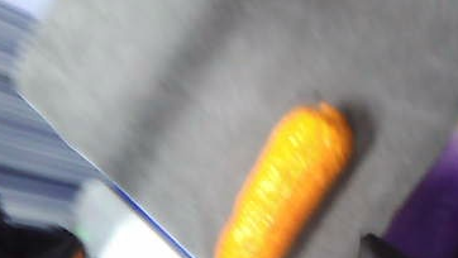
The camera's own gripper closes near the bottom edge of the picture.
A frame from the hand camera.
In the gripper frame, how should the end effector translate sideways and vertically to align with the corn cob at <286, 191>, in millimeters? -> 40 millimeters to the right; 96 millimeters down
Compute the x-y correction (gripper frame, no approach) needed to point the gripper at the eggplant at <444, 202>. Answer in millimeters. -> 108 millimeters to the right; 66 millimeters down
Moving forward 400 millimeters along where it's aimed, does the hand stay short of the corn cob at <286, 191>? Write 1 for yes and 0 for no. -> 0
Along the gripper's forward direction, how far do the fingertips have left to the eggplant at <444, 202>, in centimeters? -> about 13.9 centimeters
